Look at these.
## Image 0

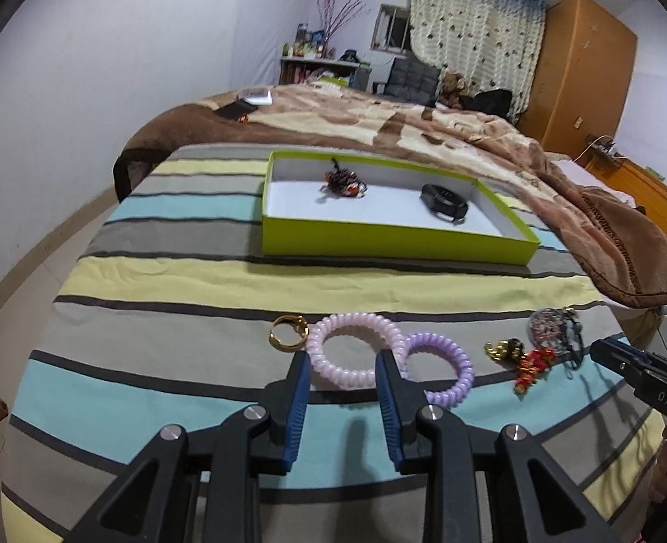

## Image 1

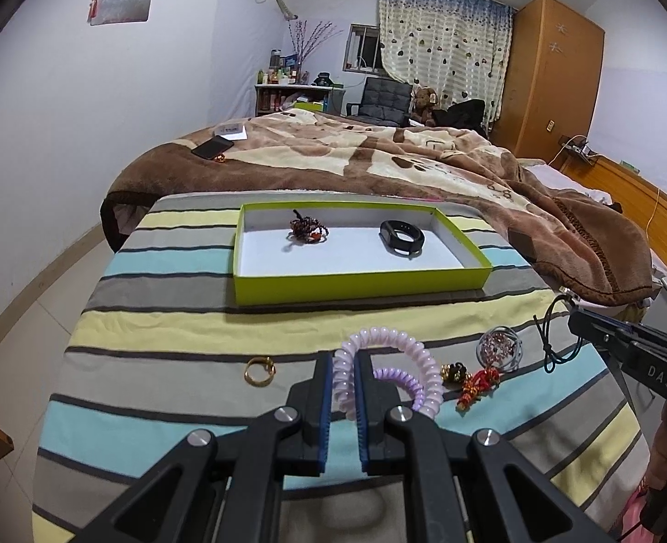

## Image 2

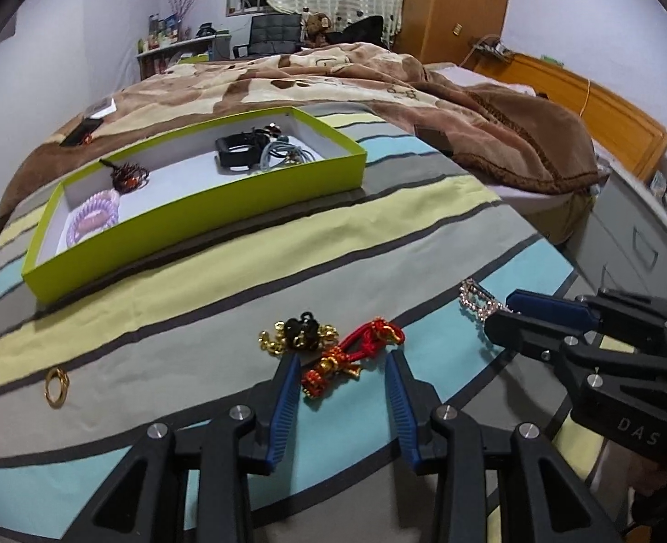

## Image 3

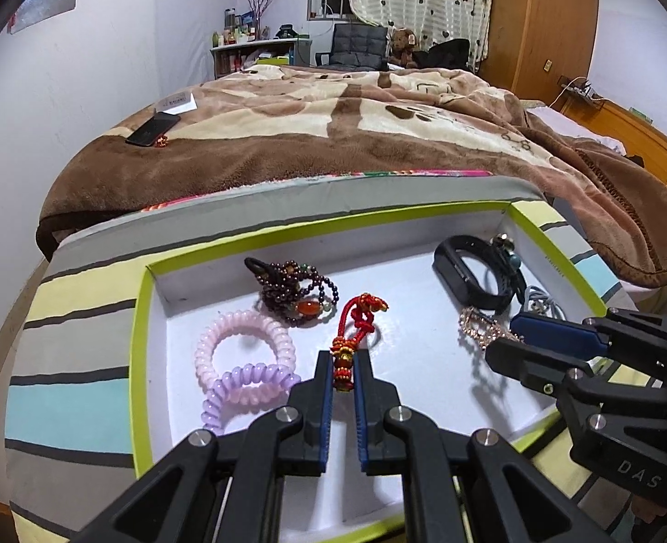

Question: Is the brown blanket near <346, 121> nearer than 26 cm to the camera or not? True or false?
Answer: false

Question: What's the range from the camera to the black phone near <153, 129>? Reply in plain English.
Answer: Around 52.4 cm.

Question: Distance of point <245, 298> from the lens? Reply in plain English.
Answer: Point <245, 298> sits about 16.3 cm away.

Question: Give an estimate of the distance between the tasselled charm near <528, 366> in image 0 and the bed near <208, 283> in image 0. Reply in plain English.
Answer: I get 22.8 cm.

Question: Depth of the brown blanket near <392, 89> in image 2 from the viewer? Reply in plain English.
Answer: Estimated at 80.2 cm.

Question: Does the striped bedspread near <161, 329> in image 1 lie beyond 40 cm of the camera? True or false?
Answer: false

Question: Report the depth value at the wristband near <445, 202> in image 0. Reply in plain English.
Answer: Somewhere near 28.9 cm.

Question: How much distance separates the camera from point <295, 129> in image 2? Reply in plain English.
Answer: It's roughly 29.2 cm from the lens.

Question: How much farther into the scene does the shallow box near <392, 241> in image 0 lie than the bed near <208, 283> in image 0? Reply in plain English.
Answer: That's about 3.4 cm.

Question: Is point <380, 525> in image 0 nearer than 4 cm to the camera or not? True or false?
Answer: false

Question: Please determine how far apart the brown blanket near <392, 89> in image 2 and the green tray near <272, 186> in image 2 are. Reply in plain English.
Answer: 87.0 cm or so.

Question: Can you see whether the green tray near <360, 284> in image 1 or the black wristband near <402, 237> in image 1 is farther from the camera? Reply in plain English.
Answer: That's the black wristband.

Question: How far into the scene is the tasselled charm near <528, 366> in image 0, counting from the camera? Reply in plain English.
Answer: Somewhere near 15.4 cm.

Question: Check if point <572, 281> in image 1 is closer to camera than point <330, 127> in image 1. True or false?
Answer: true

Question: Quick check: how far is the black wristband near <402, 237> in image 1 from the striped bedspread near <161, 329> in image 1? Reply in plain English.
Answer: About 30.0 cm apart.

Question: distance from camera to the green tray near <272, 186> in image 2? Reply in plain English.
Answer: It's about 18.2 cm away.

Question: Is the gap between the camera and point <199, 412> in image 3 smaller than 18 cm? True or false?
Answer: true

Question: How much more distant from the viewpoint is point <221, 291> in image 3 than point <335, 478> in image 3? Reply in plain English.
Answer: Point <221, 291> in image 3 is 6.3 cm farther back.

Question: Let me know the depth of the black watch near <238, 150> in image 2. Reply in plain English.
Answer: Close to 23.3 cm.

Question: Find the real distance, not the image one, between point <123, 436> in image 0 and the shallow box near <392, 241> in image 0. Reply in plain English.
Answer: That's roughly 21.8 cm.

